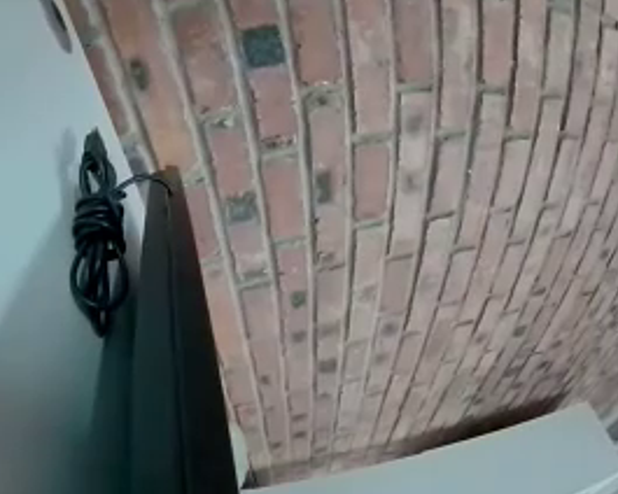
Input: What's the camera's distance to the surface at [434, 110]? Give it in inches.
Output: Depth: 19.2 in.
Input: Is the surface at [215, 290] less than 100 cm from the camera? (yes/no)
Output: Yes
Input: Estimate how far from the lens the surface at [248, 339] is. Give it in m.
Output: Its depth is about 0.590 m.
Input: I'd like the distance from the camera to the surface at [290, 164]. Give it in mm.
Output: It's roughly 462 mm from the lens.
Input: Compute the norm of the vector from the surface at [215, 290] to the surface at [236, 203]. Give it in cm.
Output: roughly 13.6 cm
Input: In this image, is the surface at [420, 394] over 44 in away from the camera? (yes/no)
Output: No
